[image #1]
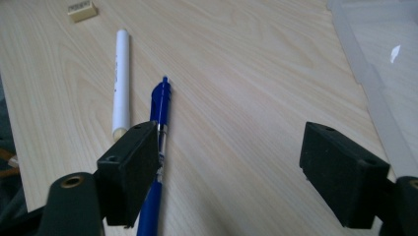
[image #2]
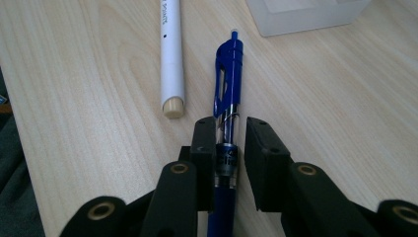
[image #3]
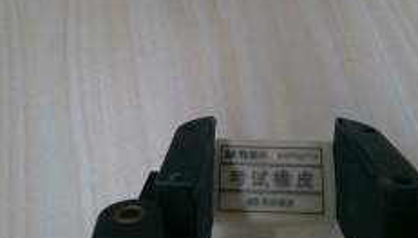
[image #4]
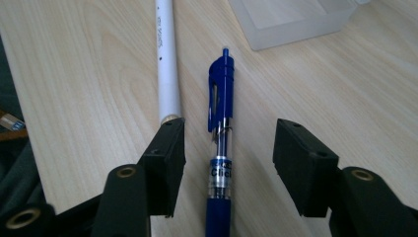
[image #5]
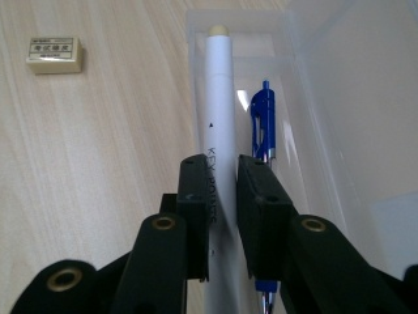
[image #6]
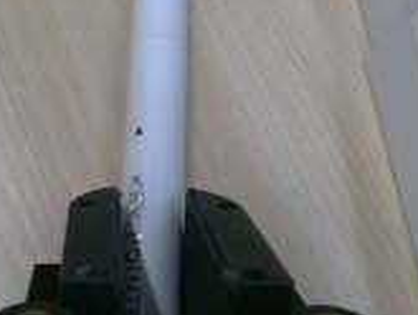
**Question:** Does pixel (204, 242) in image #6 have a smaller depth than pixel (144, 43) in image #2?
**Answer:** yes

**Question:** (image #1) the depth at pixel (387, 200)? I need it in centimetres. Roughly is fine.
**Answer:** around 6 cm

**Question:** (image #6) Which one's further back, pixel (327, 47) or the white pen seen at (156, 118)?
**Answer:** pixel (327, 47)

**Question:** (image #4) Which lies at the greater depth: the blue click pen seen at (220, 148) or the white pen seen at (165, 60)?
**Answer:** the white pen

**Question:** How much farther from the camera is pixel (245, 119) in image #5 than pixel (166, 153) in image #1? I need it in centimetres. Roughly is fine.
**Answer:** 4 cm

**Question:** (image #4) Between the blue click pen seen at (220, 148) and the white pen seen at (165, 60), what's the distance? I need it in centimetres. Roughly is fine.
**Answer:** around 7 cm

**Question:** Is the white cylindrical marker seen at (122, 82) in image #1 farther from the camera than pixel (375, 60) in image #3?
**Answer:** yes

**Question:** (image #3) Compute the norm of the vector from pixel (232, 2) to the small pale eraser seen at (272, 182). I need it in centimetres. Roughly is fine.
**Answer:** around 10 cm

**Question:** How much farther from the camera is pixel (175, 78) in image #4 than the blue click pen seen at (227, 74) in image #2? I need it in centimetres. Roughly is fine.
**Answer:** 3 cm

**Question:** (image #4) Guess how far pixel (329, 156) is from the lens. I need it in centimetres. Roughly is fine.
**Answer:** around 7 cm

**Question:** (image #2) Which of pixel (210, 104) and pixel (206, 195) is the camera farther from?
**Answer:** pixel (210, 104)

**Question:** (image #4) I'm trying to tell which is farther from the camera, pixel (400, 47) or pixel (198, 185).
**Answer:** pixel (400, 47)

